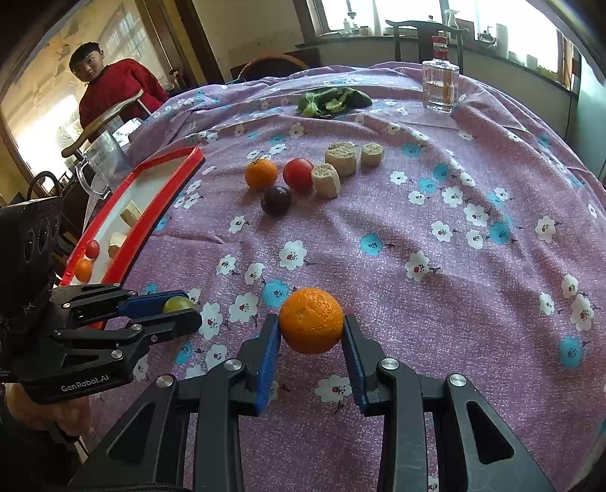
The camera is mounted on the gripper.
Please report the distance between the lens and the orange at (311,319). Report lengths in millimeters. Approx. 107 mm.
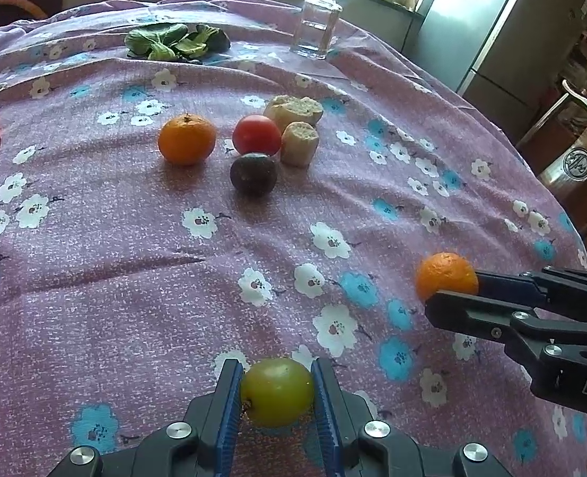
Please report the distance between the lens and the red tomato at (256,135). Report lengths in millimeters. Approx. 206 mm.
